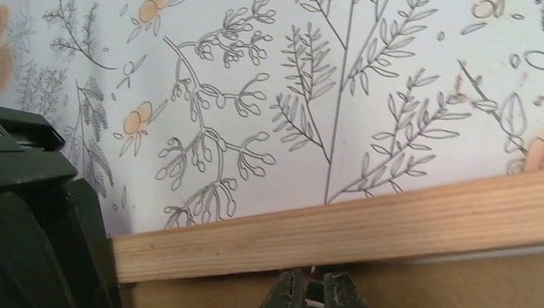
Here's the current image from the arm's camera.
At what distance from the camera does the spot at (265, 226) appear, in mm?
103 millimetres.
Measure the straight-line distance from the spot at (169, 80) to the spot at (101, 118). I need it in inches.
1.6 inches.
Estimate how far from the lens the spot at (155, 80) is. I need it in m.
0.173 metres.
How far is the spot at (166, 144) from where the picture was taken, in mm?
158 millimetres.
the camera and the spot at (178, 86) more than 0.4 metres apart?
No.
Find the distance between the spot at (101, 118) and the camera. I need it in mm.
184 millimetres.
